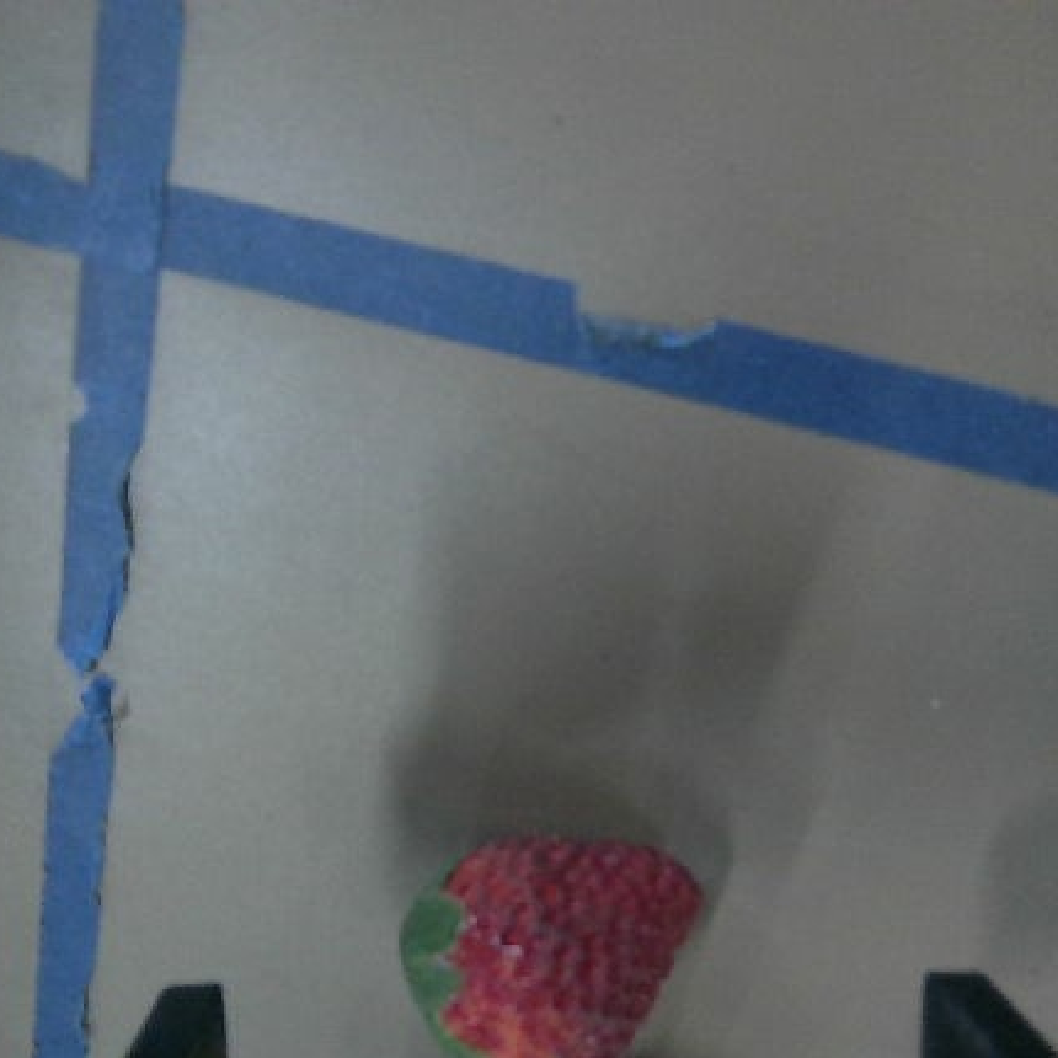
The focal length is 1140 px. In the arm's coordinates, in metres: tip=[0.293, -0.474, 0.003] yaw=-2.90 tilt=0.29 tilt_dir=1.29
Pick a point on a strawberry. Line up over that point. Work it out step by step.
Strawberry: at (540, 948)
Spot straight below the gripper: (568, 1005)
Offset right in the picture ≈ -0.002 m
Offset up in the picture ≈ 0.021 m
Picture right, in the arm's axes = (cos(yaw), sin(yaw)) = (cos(-2.90), sin(-2.90)) = (-0.971, -0.239)
Picture up, in the arm's axes = (-sin(yaw), cos(yaw)) = (0.239, -0.971)
Move = offset right · picture right + offset up · picture up = -0.002 · (-0.971, -0.239) + 0.021 · (0.239, -0.971) = (0.007, -0.020) m
New position = tip + move = (0.293, -0.474) + (0.007, -0.020) = (0.300, -0.494) m
Distance to move = √(0.007² + (-0.020)²) = 0.021 m
Lined up before the move (within 0.02 m)? 0.021 ≥ 0.02, so no
